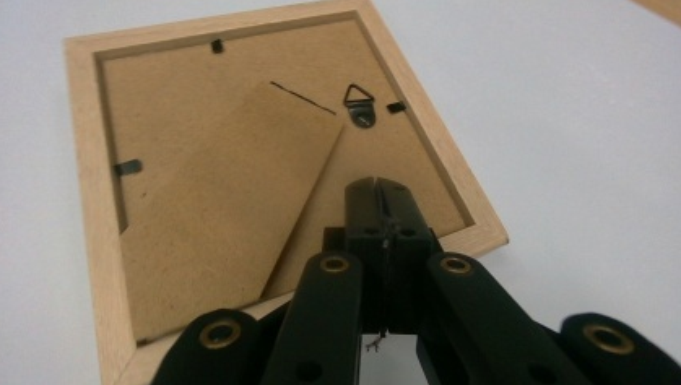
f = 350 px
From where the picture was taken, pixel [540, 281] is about 141 millimeters away.
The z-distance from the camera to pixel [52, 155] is 136 millimeters.
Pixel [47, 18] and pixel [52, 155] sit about 77 millimeters from each other.
